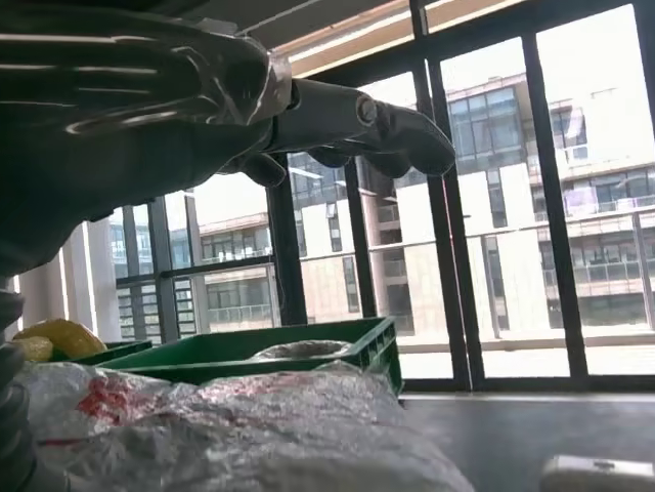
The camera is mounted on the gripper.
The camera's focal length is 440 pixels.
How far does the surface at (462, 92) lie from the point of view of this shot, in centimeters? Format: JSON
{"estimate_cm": 145.2}
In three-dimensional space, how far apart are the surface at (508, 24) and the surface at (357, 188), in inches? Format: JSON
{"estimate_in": 27.7}
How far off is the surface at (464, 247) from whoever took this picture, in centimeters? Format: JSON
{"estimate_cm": 146.0}
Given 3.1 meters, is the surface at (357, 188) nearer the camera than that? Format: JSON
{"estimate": true}
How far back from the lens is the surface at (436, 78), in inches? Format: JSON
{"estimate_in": 56.7}
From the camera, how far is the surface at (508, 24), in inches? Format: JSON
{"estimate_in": 52.5}
